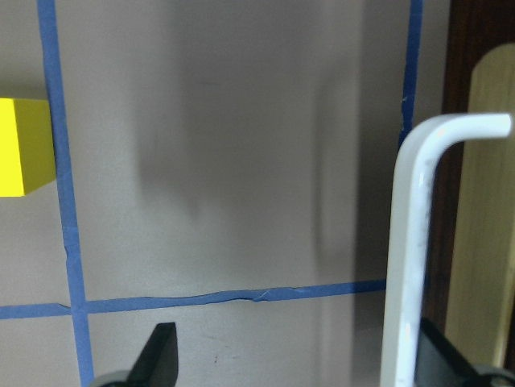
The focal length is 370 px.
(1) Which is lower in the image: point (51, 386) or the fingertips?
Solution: Point (51, 386)
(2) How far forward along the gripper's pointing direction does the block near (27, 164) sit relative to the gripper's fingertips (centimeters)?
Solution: 4.9cm
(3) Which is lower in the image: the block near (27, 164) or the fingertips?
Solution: The fingertips
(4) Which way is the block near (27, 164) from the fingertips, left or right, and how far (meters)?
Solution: Left 0.139m
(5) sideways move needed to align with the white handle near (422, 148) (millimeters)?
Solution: Right 53mm
